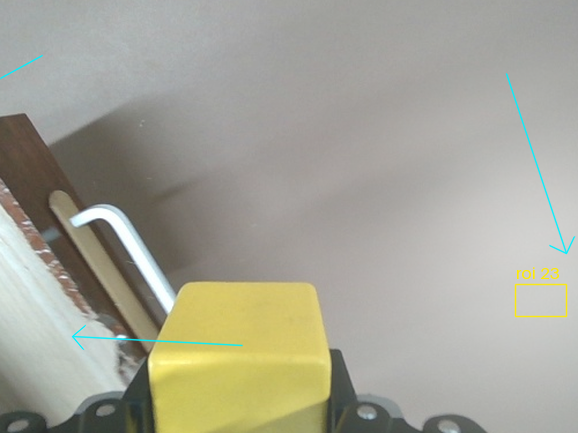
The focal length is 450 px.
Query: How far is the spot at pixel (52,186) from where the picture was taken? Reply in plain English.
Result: Looking through the camera, the spot at pixel (52,186) is about 31.2 cm away.
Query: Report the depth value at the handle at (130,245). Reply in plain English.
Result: The picture puts the handle at (130,245) at a depth of 31.3 cm.
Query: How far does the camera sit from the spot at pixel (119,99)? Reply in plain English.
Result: The spot at pixel (119,99) appears at a camera distance of 42.2 cm.
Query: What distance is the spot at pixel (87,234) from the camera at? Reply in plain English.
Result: The spot at pixel (87,234) sits 31.7 cm from the camera.
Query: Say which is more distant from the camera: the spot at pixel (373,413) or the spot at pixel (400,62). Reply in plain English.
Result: In terms of distance to the camera, between the spot at pixel (373,413) and the spot at pixel (400,62) the larger belongs to the spot at pixel (400,62).
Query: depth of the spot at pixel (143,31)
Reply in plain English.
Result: The depth of the spot at pixel (143,31) is 40.5 cm.
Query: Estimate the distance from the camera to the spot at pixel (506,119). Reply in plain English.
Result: From the lens, the spot at pixel (506,119) is about 44.5 cm away.
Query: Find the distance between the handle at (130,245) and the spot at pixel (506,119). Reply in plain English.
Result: The 3D distance between the handle at (130,245) and the spot at pixel (506,119) comes to 37.3 cm.
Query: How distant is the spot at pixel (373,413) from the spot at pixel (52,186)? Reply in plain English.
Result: Between the spot at pixel (52,186) and the spot at pixel (373,413), the distance is 28.3 cm.
